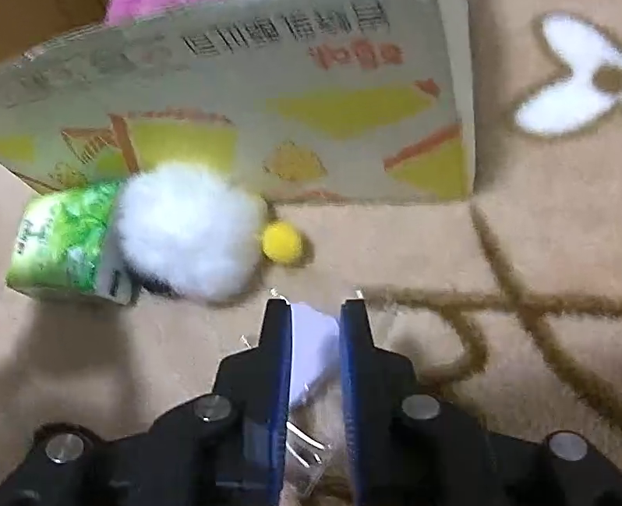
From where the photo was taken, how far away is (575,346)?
14.3 centimetres

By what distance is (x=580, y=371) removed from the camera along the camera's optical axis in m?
0.140

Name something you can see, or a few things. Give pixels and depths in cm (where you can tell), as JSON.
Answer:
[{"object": "small yellow pompom", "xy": [281, 240], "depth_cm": 18.4}, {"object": "white fluffy plush", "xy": [188, 240], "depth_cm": 16.8}, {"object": "green tissue pack", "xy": [59, 244], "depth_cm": 20.0}, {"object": "clear bag", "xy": [312, 361]}]

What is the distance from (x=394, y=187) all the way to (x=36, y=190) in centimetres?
20.5

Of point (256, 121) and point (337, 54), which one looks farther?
point (256, 121)

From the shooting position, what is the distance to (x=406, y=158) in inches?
6.27

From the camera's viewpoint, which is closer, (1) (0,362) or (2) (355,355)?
(2) (355,355)

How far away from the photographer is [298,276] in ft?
0.628

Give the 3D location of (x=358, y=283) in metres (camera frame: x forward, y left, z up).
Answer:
(0.182, -0.018, -0.012)

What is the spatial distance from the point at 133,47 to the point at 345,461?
150mm

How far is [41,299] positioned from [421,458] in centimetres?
22.4

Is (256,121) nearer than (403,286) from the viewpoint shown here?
Yes

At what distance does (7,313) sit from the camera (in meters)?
0.240

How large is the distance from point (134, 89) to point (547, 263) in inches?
6.07

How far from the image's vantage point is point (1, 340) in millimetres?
234

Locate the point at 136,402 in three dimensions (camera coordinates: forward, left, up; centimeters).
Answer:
(19.1, 7.4, -6.6)

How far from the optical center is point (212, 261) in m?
0.173

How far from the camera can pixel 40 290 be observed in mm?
203
